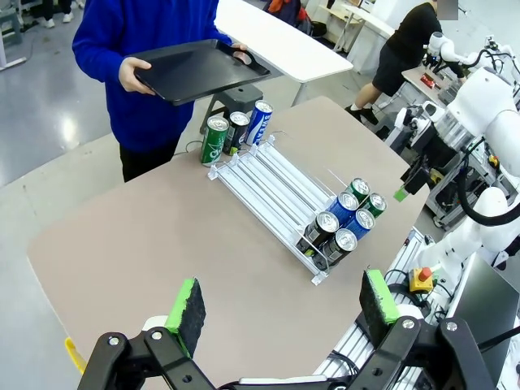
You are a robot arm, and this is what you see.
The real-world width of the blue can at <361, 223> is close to 5.9 cm.
